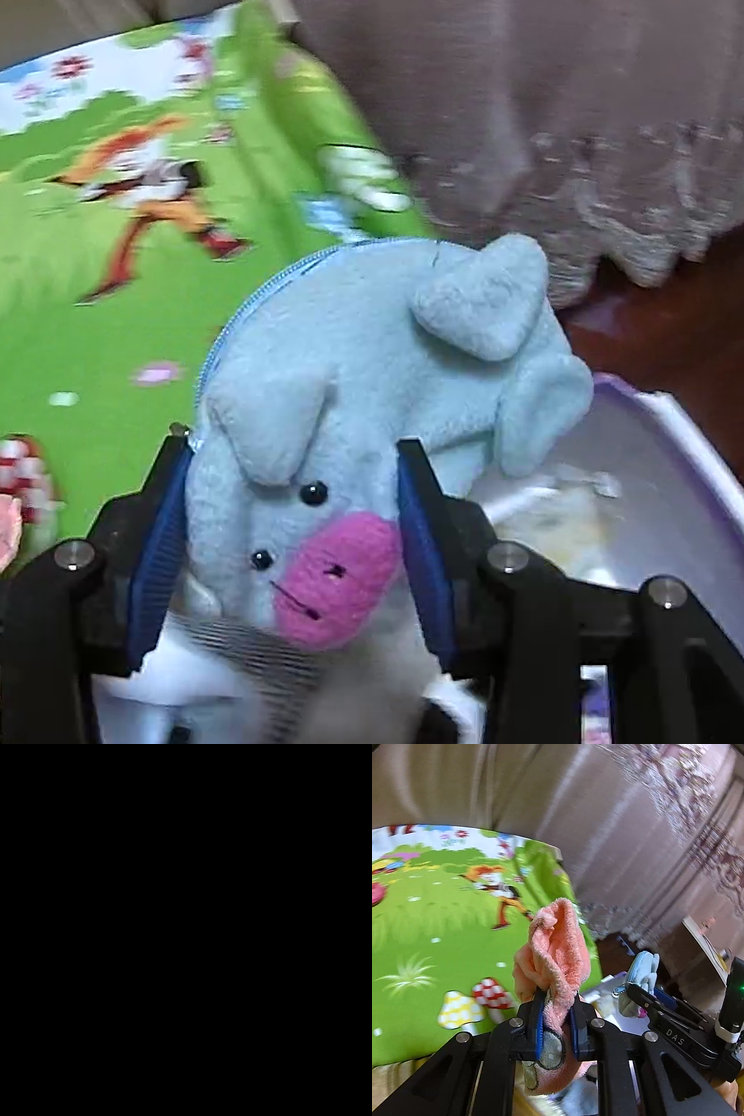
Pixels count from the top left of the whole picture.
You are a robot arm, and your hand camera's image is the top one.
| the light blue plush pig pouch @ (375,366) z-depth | 11.8 centimeters |
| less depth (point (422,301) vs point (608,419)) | Point (422,301) |
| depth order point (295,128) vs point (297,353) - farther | Point (295,128) |
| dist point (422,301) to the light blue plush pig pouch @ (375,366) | 1.8 centimeters |
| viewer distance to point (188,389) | 27.8 centimeters |
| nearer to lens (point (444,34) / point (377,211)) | Point (377,211) |
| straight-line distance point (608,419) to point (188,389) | 22.3 centimeters |
